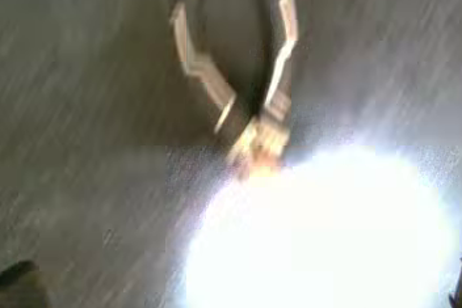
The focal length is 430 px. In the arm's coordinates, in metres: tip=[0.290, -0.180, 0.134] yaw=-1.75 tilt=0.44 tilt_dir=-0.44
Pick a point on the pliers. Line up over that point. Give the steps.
Pliers: pixel (277, 81)
Where the gripper would land: (227, 191)
Error right in the image: about 0.024 m
Error up in the image: about 0.056 m
Image right, in the arm's axes = (cos(yaw), sin(yaw)) = (cos(-1.75), sin(-1.75)) = (-0.178, -0.984)
Image up, in the arm's axes = (-sin(yaw), cos(yaw)) = (0.984, -0.178)
Move = error right * image right + error up * image up = 0.024 * (-0.178, -0.984) + 0.056 * (0.984, -0.178) = (0.051, -0.034) m
Goal = tip + move = (0.290, -0.180) + (0.051, -0.034) = (0.341, -0.214) m
Length of the move = sqrt(0.051^2 + (-0.034)^2) = 0.061 m
Lined up before the move (within 0.02 m)? 0.061 >= 0.02, so no
